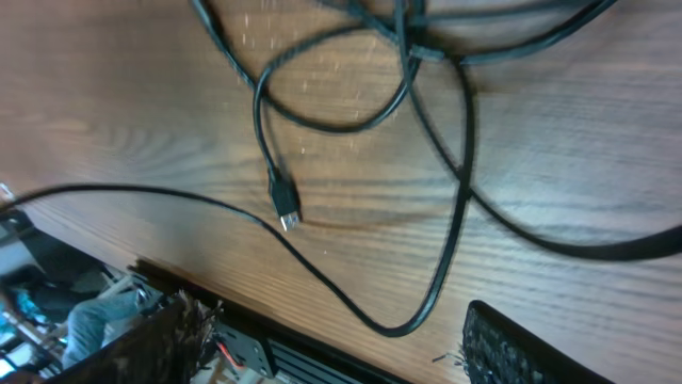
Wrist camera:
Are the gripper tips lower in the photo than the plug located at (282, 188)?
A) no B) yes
B)
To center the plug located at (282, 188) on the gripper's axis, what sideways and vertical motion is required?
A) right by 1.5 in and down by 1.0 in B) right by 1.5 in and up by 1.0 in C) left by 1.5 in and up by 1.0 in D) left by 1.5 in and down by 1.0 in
D)
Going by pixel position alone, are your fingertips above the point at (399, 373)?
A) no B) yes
B)
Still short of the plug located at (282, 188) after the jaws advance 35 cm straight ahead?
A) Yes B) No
B)
